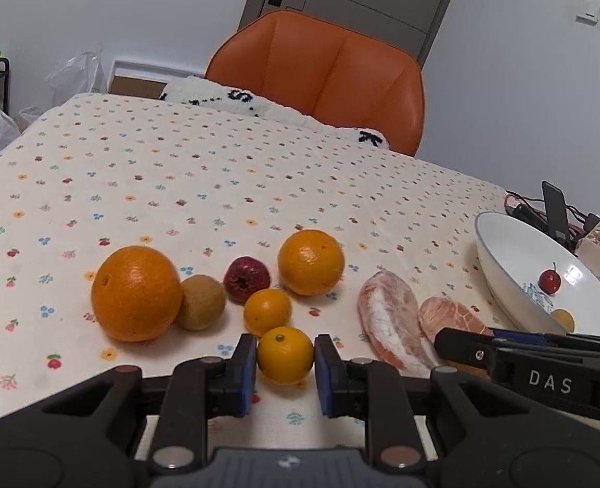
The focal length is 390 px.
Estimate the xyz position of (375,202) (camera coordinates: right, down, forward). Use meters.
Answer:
(0.075, -0.041, 0.379)

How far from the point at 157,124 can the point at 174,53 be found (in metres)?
1.33

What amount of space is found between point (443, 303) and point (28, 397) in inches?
9.25

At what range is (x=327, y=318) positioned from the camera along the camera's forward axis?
0.719 ft

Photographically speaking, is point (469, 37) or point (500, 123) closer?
point (500, 123)

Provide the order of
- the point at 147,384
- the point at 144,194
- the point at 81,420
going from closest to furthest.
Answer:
the point at 81,420 < the point at 147,384 < the point at 144,194

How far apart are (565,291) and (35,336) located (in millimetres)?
458

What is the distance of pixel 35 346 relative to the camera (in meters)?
0.14

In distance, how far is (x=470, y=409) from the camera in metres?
0.07

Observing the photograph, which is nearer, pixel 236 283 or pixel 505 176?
pixel 236 283

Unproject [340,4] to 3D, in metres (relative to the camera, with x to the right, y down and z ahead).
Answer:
(0.181, -1.045, 1.453)

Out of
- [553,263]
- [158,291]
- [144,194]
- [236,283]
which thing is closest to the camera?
[158,291]

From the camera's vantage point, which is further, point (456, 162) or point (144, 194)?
point (456, 162)

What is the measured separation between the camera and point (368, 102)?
786mm

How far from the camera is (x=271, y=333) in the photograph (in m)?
0.15

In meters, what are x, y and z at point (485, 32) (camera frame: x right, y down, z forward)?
(0.769, -0.872, 1.291)

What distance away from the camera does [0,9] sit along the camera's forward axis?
1050mm

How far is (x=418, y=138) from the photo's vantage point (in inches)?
29.00

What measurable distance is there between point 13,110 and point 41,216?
173.3 centimetres

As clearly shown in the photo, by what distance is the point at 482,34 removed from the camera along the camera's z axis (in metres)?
1.31

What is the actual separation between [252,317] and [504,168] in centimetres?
131.0

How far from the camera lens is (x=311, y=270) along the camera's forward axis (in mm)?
212

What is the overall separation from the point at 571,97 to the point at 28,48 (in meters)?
2.08
